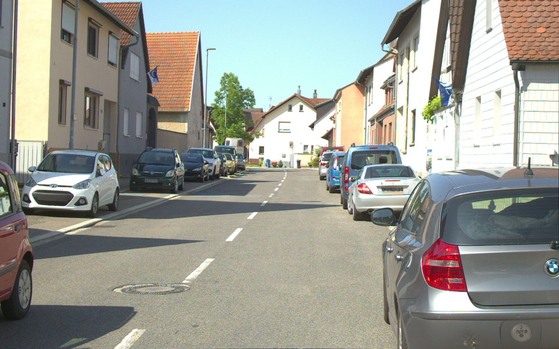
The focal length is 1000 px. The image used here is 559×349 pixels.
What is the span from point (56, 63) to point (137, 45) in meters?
12.7

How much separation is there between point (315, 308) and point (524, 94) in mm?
10431

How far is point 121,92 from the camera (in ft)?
148

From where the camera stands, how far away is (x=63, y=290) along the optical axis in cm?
1136

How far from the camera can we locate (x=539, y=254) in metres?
5.66

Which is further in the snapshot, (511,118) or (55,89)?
(55,89)

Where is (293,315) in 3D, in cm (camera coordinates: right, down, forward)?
(15, 139, 965)

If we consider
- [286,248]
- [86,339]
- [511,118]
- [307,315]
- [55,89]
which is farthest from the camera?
[55,89]

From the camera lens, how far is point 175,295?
11.0 meters

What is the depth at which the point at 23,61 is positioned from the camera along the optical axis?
96.1 feet

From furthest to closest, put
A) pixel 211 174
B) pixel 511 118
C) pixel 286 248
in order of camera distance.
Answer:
pixel 211 174
pixel 511 118
pixel 286 248

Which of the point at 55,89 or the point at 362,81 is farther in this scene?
the point at 362,81

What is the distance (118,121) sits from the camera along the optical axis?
152 feet

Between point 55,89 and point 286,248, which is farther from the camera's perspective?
point 55,89

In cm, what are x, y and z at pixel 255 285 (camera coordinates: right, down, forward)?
(-26, 133, 1168)

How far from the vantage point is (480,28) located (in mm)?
25134

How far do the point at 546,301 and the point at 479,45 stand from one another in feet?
67.4

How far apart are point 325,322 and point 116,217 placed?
14.6 metres

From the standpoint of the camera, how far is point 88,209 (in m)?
22.5

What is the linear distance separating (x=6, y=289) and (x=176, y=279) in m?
3.96

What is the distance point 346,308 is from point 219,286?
2.05m

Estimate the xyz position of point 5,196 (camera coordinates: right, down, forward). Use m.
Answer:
(-2.37, 0.22, 8.69)

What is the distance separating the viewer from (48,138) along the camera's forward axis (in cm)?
3383
